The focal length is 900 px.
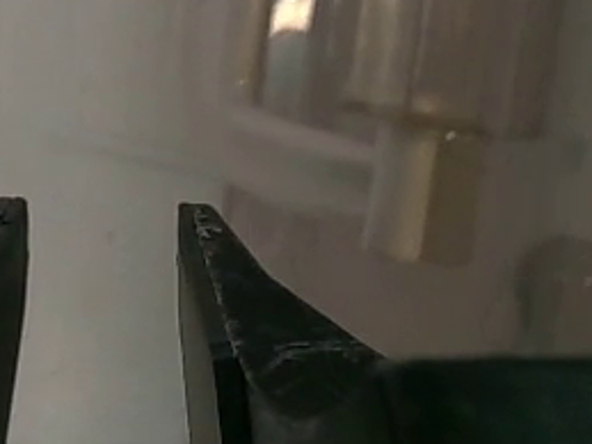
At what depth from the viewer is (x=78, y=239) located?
11.86 inches

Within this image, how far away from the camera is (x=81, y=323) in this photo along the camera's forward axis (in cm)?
31.1

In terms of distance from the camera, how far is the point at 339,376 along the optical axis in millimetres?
82

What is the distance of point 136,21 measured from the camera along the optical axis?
11.66 inches

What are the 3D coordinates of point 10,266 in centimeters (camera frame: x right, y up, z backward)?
(-4.2, -0.7, -12.8)

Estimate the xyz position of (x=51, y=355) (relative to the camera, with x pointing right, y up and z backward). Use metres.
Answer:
(-0.084, -0.046, -0.305)

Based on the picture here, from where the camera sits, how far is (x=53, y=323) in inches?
11.91

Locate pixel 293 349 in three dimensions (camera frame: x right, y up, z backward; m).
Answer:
(-0.001, -0.012, -0.089)

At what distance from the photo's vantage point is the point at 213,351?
0.09m

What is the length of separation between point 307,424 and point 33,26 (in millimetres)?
249

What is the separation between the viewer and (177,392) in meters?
0.35

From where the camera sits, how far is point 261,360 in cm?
8.4

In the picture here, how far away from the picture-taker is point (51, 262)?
11.63 inches
